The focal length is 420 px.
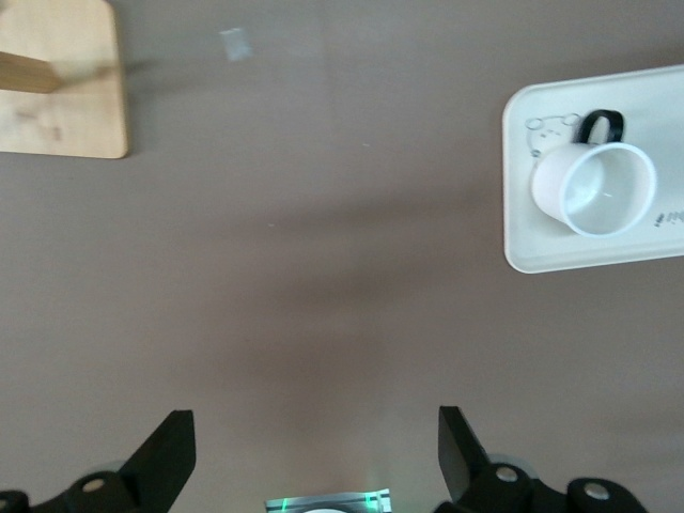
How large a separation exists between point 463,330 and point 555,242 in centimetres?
16.0

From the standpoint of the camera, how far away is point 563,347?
0.559 metres

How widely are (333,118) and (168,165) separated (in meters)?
0.200

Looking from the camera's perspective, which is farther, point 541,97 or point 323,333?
point 323,333

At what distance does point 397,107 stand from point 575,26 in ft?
0.669

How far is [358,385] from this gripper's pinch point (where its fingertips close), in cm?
42.7

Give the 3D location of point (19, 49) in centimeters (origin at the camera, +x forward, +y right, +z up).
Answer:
(43.5, -34.3, 22.3)

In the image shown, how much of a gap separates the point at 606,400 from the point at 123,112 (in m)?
0.729

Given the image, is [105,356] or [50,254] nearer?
[50,254]

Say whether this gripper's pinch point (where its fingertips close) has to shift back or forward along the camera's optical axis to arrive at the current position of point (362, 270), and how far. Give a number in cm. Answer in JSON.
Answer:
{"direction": "forward", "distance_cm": 35.8}

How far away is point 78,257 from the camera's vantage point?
51.5 cm

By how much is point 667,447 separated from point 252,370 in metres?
0.622

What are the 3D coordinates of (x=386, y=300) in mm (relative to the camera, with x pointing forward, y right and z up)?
(536, 53, -51)

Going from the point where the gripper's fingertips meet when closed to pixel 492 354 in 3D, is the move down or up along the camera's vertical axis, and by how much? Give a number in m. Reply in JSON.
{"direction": "down", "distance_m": 0.065}

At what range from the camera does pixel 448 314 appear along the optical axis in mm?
542

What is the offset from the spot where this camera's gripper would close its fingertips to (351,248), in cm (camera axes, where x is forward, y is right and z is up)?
(34.8, 1.7, 7.8)

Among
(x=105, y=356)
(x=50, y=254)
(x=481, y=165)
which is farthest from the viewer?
(x=105, y=356)

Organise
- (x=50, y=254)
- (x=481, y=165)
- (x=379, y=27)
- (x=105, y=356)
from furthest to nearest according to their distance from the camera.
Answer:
1. (x=105, y=356)
2. (x=50, y=254)
3. (x=481, y=165)
4. (x=379, y=27)

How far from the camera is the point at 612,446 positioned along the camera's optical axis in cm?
61.2

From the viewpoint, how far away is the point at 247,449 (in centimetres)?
61.1

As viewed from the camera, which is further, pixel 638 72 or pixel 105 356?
pixel 105 356

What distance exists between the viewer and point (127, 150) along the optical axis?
0.470 meters

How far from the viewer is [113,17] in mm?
426

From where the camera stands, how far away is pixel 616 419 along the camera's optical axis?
1.957 ft

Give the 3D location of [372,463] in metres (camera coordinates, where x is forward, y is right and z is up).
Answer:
(0.620, 0.041, -0.304)

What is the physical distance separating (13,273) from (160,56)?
33.4 cm

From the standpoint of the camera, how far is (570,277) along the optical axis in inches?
20.74
